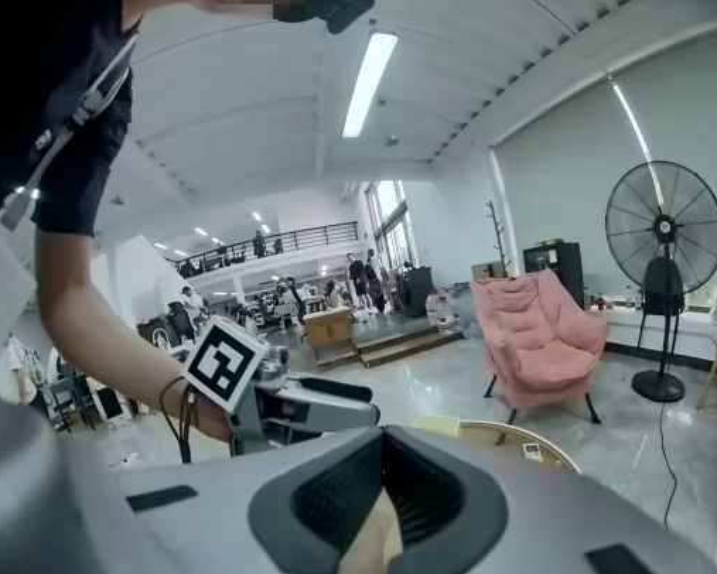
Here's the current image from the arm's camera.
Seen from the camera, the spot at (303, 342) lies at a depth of 3.8 m.
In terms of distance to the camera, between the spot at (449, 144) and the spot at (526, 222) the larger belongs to the spot at (449, 144).
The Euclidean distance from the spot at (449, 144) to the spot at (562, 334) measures 3.3 m.
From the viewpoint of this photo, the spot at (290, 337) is 4.7 m away.
